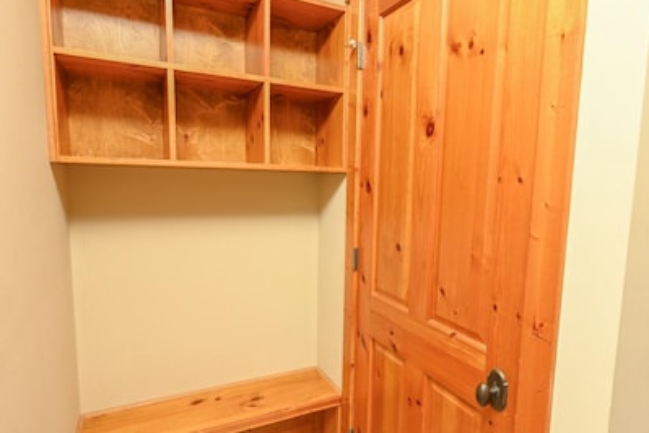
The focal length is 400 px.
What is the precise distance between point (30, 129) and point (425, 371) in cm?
131

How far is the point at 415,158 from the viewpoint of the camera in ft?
4.22

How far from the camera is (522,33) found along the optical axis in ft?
2.88

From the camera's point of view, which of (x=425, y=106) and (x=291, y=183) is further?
(x=291, y=183)

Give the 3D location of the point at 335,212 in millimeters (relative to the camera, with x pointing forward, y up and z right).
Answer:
(1773, 12, 58)

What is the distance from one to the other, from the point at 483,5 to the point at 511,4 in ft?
0.38

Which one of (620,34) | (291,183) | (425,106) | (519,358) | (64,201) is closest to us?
(620,34)

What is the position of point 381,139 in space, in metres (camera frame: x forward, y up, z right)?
(1.45, 0.28, 0.21)

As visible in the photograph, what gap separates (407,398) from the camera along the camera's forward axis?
1342 millimetres

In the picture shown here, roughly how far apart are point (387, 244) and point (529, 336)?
2.09ft

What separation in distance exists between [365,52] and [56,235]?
1.24 metres

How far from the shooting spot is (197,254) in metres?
1.76

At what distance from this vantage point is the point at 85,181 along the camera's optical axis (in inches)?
62.1

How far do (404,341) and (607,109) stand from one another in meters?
0.92

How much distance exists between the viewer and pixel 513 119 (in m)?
0.91

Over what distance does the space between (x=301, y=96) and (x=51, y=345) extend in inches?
50.3

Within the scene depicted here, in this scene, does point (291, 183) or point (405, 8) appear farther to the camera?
point (291, 183)

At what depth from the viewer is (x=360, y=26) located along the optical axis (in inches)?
61.1

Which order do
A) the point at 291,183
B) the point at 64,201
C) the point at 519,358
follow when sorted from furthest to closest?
1. the point at 291,183
2. the point at 64,201
3. the point at 519,358

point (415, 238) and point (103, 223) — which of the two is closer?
point (415, 238)

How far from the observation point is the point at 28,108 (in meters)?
1.07

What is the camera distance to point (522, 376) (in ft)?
2.88

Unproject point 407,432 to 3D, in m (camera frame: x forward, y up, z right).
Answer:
(1.34, -0.76, 0.30)
